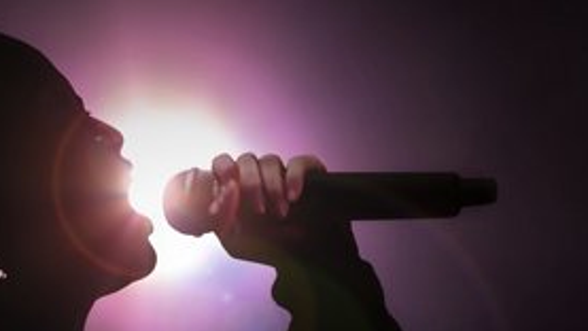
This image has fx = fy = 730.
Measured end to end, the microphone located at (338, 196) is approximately 25.0 cm.
